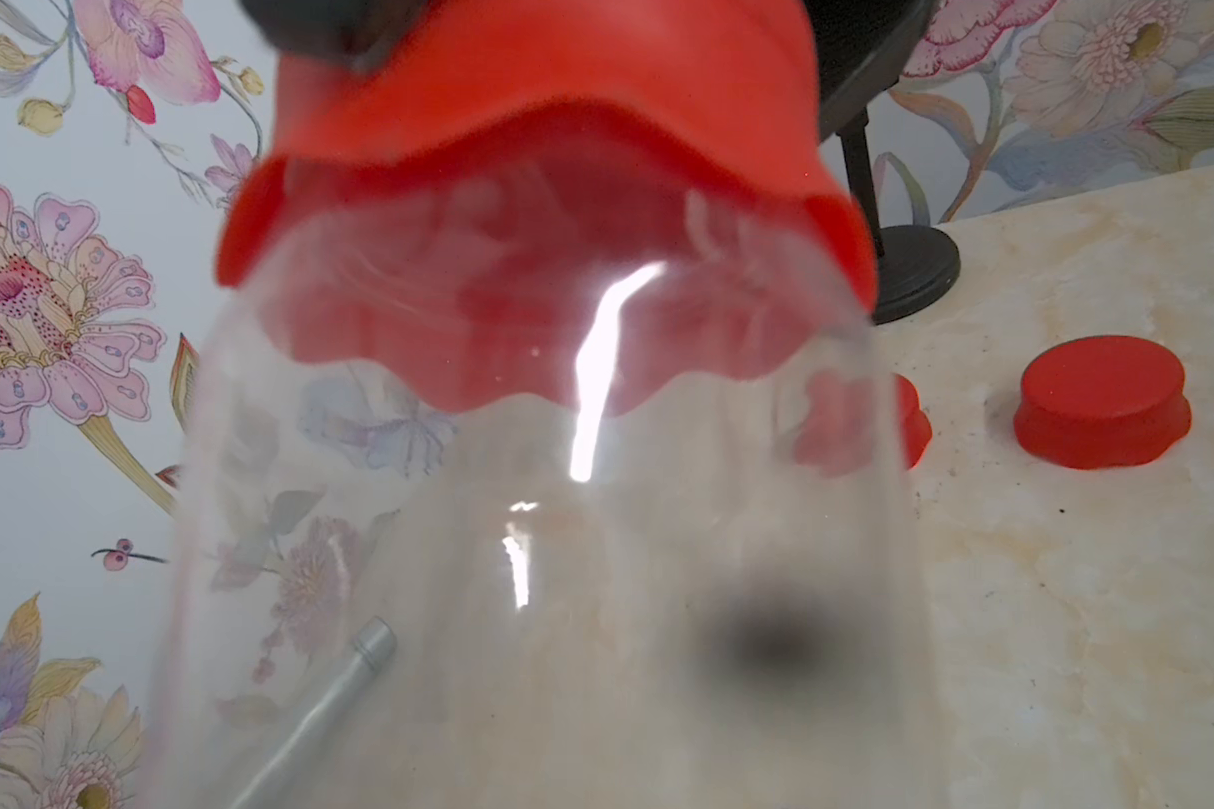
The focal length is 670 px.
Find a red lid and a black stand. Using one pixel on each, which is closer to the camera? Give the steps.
Red lid: at (1107, 409), depth: about 33.3 cm
Black stand: at (921, 268), depth: about 50.3 cm
Depths: 33.3 < 50.3
Closer to the camera: red lid
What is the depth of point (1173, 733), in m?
0.255
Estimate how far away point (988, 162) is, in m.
0.582
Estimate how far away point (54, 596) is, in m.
0.391
